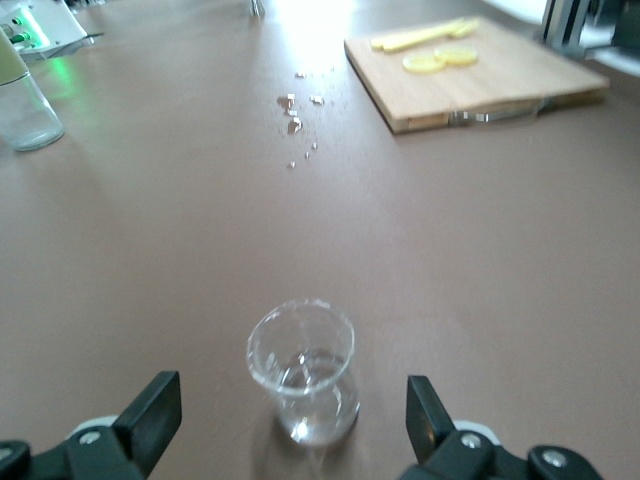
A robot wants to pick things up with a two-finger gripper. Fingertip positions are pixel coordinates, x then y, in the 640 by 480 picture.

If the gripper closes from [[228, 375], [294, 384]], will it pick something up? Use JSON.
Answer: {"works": false, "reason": "slips"}

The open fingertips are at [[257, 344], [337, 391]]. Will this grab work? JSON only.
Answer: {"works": false, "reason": "too_narrow"}

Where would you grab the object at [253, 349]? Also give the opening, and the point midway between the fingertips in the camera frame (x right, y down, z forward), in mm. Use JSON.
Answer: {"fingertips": [[241, 408], [287, 364]], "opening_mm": 33, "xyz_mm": [-31, 78, 208]}

